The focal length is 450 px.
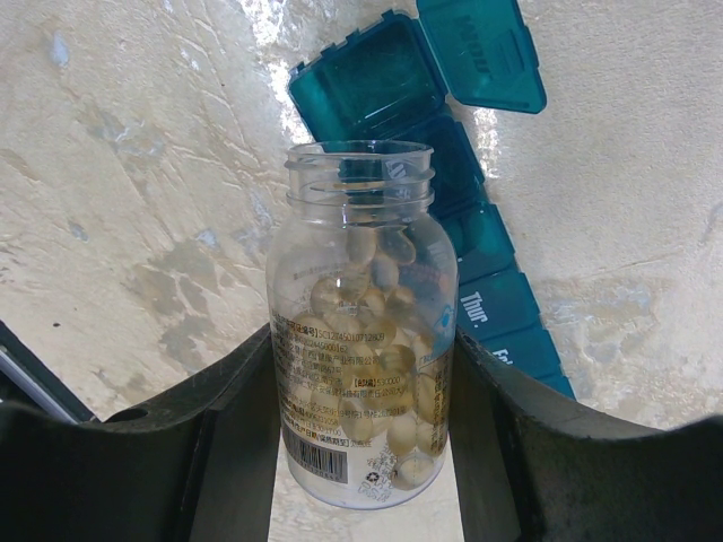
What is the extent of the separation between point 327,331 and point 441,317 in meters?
0.028

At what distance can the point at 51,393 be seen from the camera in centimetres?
24.5

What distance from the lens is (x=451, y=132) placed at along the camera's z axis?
0.125 meters

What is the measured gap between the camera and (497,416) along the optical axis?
85mm

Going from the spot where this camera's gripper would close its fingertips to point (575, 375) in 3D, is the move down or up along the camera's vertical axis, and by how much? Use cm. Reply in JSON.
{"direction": "down", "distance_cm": 2.9}

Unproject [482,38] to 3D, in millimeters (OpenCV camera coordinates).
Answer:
(23, -49, 89)

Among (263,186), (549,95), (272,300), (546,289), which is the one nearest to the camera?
(272,300)

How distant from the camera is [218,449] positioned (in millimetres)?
76

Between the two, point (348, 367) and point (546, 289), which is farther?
point (546, 289)

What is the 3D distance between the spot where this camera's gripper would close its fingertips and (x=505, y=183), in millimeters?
72

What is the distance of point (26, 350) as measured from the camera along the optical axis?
0.225 metres

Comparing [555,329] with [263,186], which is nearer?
[263,186]

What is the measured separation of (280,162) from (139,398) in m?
0.167

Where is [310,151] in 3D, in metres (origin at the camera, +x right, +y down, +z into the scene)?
(-0.014, -0.028, 0.099)

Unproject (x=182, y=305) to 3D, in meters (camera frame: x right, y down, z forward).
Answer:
(-0.085, 0.012, 0.200)

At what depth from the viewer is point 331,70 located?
4.71 inches

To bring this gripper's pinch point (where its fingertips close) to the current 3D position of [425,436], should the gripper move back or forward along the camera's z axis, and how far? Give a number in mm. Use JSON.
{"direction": "back", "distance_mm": 33}

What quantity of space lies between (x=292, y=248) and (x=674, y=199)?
0.139 m

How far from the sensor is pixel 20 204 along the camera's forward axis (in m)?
0.174

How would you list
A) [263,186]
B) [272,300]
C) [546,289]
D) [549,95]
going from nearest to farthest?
[272,300] < [549,95] < [263,186] < [546,289]

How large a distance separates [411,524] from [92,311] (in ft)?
0.812

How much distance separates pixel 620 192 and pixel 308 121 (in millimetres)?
111

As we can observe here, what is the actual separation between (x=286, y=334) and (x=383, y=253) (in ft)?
0.103

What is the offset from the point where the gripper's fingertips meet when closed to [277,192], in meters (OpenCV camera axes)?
(-0.033, -0.049, 0.015)

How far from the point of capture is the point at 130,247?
183 millimetres

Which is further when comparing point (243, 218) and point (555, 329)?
point (555, 329)

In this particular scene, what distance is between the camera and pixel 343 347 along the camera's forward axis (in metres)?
0.101
